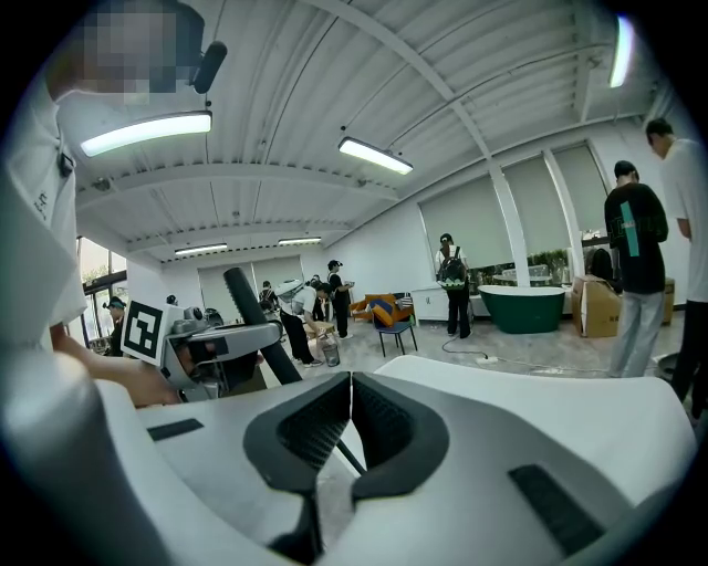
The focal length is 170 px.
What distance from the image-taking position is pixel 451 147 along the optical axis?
5.933 feet

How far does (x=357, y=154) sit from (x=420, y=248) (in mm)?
2200

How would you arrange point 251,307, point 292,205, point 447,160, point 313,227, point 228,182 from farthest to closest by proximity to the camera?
point 313,227, point 292,205, point 447,160, point 228,182, point 251,307

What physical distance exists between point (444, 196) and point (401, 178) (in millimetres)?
871

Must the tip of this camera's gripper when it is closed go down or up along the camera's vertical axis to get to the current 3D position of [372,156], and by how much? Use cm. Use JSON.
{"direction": "up", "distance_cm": 152.5}

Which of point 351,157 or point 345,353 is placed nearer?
point 351,157

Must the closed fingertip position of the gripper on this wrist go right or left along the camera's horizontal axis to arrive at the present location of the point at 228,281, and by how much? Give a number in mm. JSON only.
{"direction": "left", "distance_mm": 150}

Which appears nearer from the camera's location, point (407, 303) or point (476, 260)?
point (476, 260)

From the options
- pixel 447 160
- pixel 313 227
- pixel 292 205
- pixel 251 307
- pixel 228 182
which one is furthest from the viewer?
pixel 313 227

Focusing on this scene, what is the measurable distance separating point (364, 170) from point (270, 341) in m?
2.804

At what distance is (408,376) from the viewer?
908mm

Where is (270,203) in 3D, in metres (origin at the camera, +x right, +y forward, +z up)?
(-1.431, 2.516, 1.457)

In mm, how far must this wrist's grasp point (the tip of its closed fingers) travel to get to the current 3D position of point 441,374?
942

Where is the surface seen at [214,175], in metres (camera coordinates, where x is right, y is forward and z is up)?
(-1.524, 1.294, 1.240)

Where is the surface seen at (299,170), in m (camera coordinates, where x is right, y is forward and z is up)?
(-0.711, 1.852, 1.533)

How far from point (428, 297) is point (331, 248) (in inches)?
140.35

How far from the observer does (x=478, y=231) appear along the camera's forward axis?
237.1 cm

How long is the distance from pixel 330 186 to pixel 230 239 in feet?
8.943

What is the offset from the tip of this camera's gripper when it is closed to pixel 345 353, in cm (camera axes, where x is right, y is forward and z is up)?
(-12.5, 242.0, -95.7)

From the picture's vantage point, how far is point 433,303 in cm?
267.9

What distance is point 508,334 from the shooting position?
1688mm

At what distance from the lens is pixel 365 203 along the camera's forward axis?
3.384m

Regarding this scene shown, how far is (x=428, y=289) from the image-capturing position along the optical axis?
2.700 meters

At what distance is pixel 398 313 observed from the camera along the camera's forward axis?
10.362ft

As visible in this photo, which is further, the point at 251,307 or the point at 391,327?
the point at 391,327

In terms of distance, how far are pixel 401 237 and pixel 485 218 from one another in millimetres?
1679

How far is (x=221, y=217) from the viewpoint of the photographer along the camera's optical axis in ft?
7.787
